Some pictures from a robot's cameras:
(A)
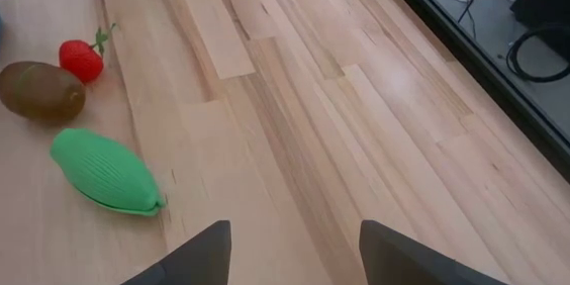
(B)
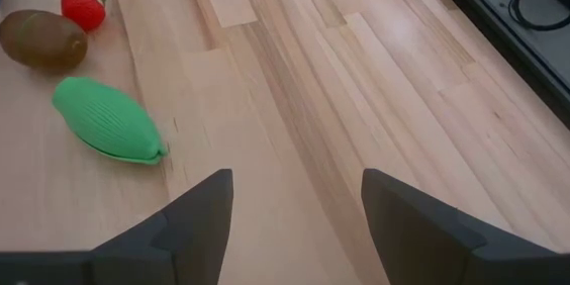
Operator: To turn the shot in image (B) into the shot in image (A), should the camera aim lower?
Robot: No
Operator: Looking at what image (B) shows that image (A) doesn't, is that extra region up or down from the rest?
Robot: Down
